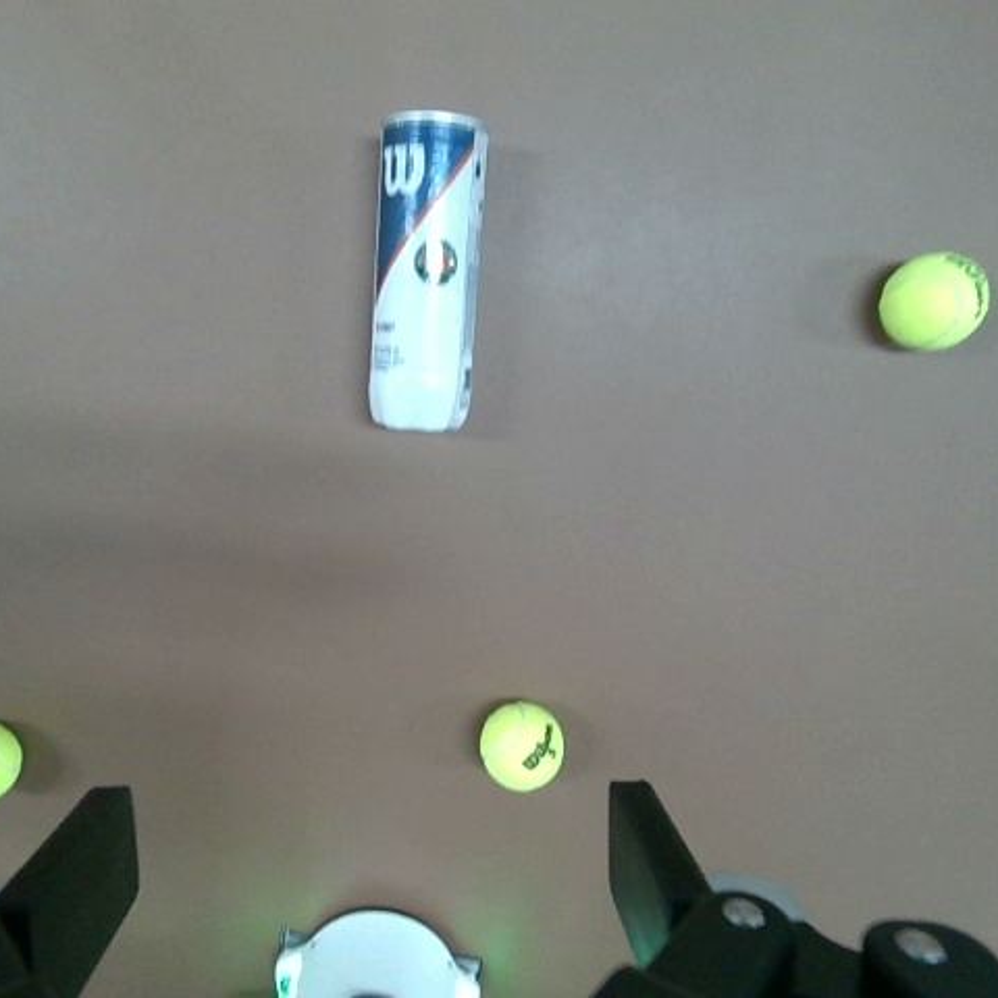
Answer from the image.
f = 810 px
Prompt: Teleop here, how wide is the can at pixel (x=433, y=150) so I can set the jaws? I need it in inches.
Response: 3 in

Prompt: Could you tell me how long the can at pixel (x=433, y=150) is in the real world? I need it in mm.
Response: 210 mm

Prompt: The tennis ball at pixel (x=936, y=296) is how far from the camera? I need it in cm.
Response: 55 cm

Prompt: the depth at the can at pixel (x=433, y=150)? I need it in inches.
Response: 21 in

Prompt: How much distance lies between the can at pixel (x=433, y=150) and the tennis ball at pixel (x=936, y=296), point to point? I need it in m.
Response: 0.36 m

